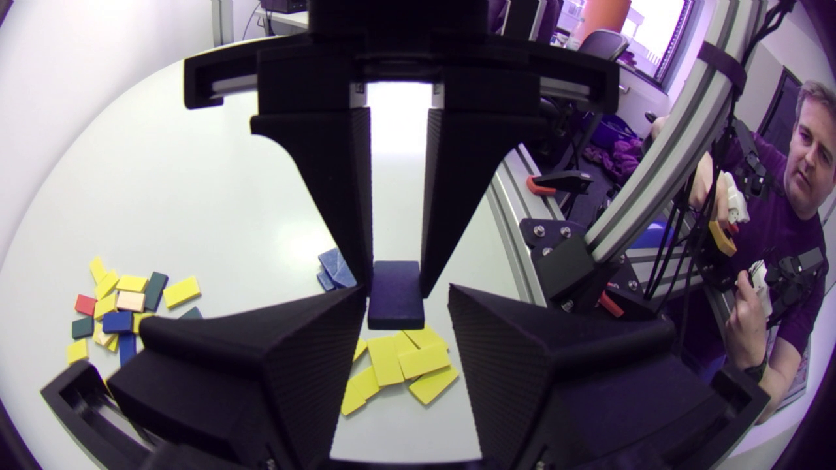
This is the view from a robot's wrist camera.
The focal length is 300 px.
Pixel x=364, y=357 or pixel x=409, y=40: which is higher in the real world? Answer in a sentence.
It's pixel x=409, y=40.
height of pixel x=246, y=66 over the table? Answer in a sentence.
Its height is 0.218 m.
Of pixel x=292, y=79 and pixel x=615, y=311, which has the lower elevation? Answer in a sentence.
It's pixel x=615, y=311.
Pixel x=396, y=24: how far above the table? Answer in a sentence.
It's 0.237 m up.
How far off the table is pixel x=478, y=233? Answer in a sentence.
Its height is 0.000 m.
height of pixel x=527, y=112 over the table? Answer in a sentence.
Its height is 0.222 m.
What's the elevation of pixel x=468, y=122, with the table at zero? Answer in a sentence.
It's 0.216 m up.
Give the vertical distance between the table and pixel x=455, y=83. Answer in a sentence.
Its height is 0.224 m.
